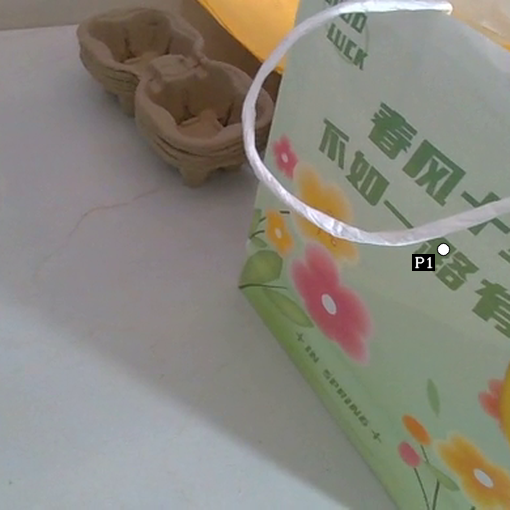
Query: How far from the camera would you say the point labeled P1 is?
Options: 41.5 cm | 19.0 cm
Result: 19.0 cm
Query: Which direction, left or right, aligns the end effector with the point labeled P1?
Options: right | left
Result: right
